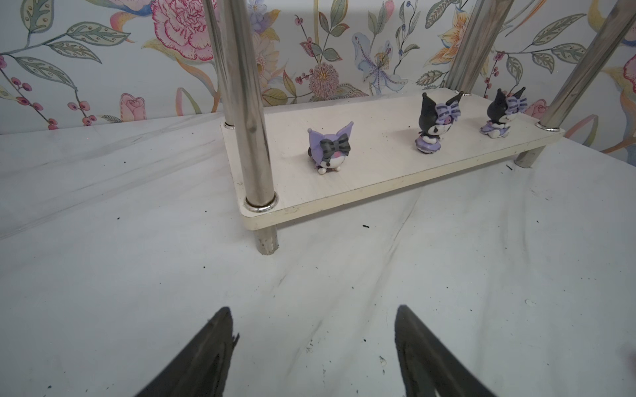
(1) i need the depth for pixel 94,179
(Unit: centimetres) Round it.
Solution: About 32cm.
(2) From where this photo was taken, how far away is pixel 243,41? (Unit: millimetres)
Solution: About 123mm.
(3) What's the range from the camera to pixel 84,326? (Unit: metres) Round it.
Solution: About 0.18m.
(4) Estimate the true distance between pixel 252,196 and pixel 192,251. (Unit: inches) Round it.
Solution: About 4in.
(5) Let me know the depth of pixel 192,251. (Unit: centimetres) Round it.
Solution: About 24cm.
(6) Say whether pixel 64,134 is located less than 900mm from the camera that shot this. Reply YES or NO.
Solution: YES.
